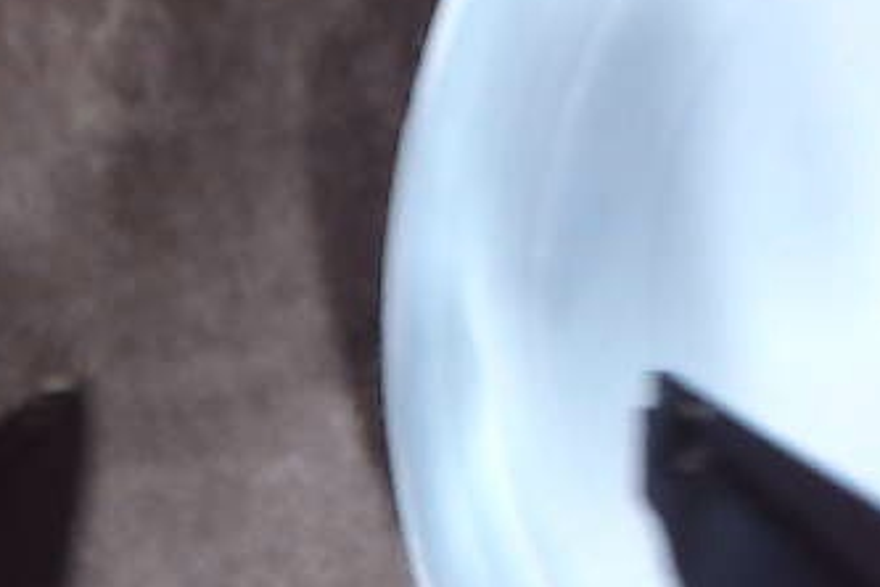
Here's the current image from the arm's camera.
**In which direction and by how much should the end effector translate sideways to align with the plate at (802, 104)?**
59 mm right

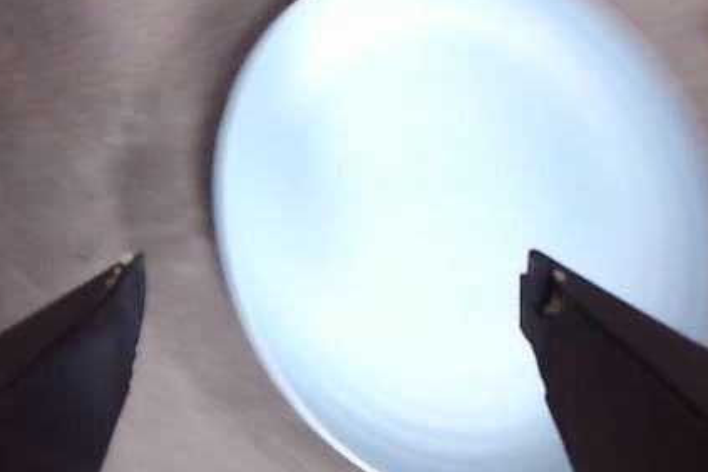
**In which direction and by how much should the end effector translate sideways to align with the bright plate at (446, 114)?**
46 mm right

